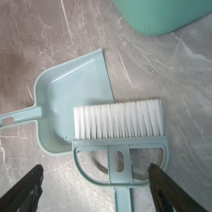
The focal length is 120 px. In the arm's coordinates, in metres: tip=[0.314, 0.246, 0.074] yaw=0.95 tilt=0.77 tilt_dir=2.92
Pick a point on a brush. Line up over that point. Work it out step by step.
Brush: at (119, 119)
Going straight down, the gripper lands at: (108, 158)
Error right in the picture ~ 0.013 m
Error up in the picture ~ 0.042 m
Picture right, in the arm's axes = (cos(yaw), sin(yaw)) = (cos(0.95), sin(0.95)) = (0.582, 0.813)
Picture up, in the arm's axes = (-sin(yaw), cos(yaw)) = (-0.813, 0.582)
Move = error right * picture right + error up * picture up = 0.013 * (0.582, 0.813) + 0.042 * (-0.813, 0.582) = (-0.027, 0.035) m
New position = tip + move = (0.314, 0.246) + (-0.027, 0.035) = (0.287, 0.281) m
Length of the move = sqrt((-0.027)**2 + 0.035**2) = 0.044 m
Already lined up (within 0.02 m)? 0.044 >= 0.02, so no
